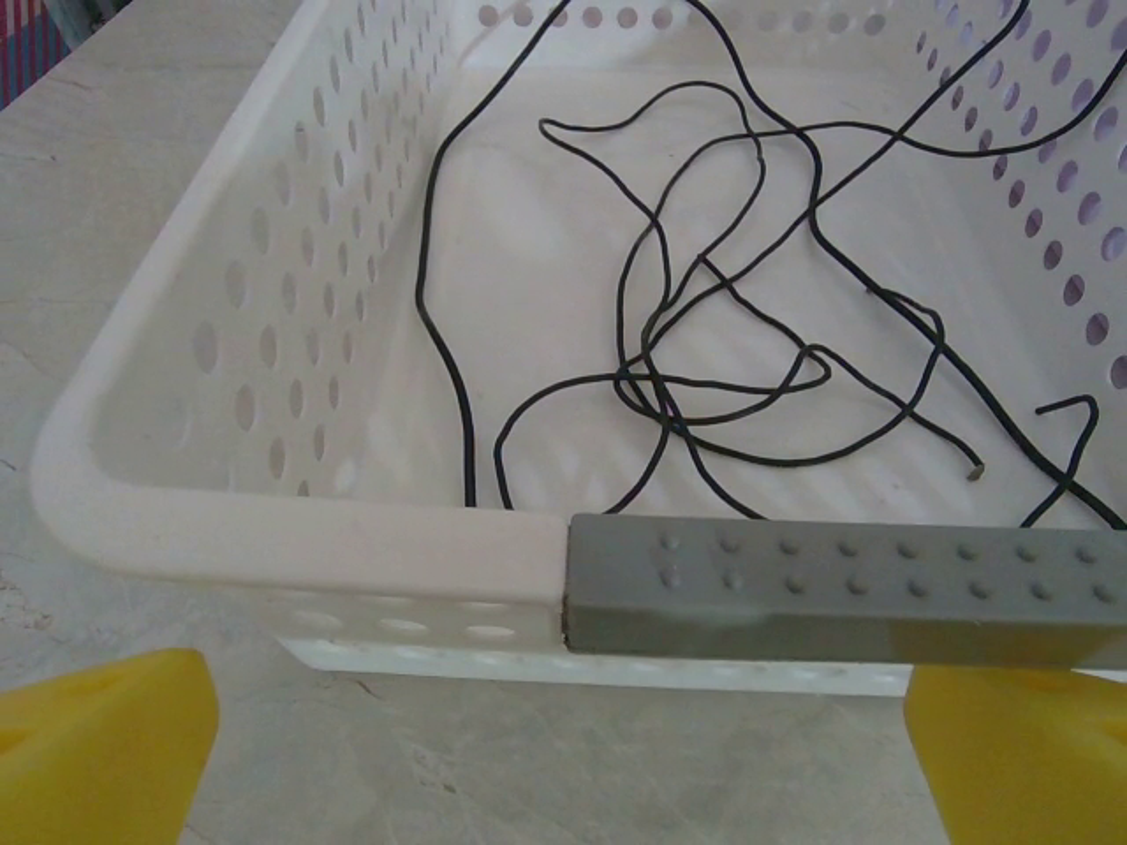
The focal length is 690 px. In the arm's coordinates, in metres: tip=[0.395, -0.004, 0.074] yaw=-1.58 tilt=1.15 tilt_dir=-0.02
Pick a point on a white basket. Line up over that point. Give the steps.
White basket: at (265, 529)
Where the gripper would land: (559, 686)
Offset right in the picture ≈ -0.033 m
Offset up in the picture ≈ 0.008 m
Picture right, in the arm's axes = (cos(yaw), sin(yaw)) = (cos(-1.58), sin(-1.58)) = (-0.009, -1.000)
Picture up, in the arm's axes = (-sin(yaw), cos(yaw)) = (1.000, -0.009)
Move = offset right × picture right + offset up × picture up = -0.033 × (-0.009, -1.000) + 0.008 × (1.000, -0.009) = (0.008, 0.033) m
Target = tip + move = (0.395, -0.004) + (0.008, 0.033) = (0.403, 0.029) m
Distance to move = √(0.008² + 0.033²) = 0.034 m
Lined up to begin with (within 0.02 m)? 0.034 ≥ 0.02, so no
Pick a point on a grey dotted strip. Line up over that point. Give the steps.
Grey dotted strip: at (846, 590)
Where the gripper would land: (559, 686)
Offset right in the picture ≈ 0.029 m
Offset up in the picture ≈ 0.000 m
Picture right, in the arm's axes = (cos(yaw), sin(yaw)) = (cos(-1.58), sin(-1.58)) = (-0.009, -1.000)
Picture up, in the arm's axes = (-sin(yaw), cos(yaw)) = (1.000, -0.009)
Move = offset right × picture right + offset up × picture up = 0.029 × (-0.009, -1.000) + 0.000 × (1.000, -0.009) = (0.000, -0.029) m
Target = tip + move = (0.395, -0.004) + (0.000, -0.029) = (0.395, -0.033) m
Distance to move = √(0.000² + (-0.029)²) = 0.029 m
Lined up to begin with (within 0.02 m)? 0.029 ≥ 0.02, so no
